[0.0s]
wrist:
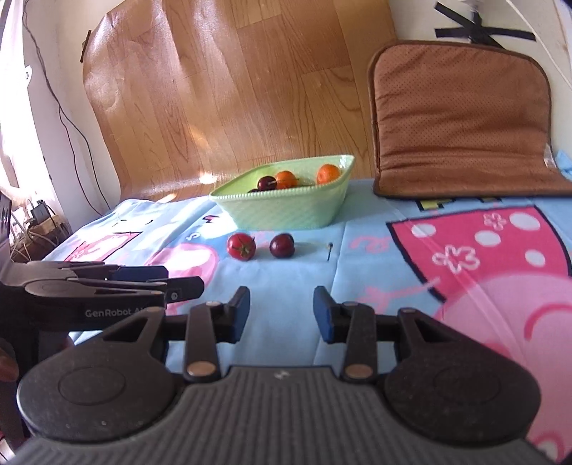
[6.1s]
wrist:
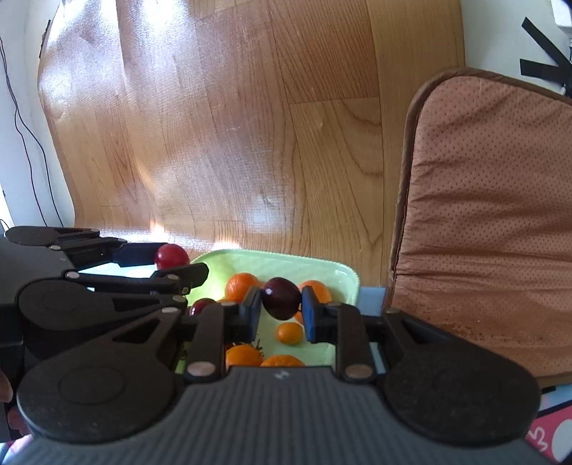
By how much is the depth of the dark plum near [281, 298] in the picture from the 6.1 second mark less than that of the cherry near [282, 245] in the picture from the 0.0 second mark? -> 4.8 inches
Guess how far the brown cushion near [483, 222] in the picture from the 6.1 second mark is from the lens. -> 8.7 inches
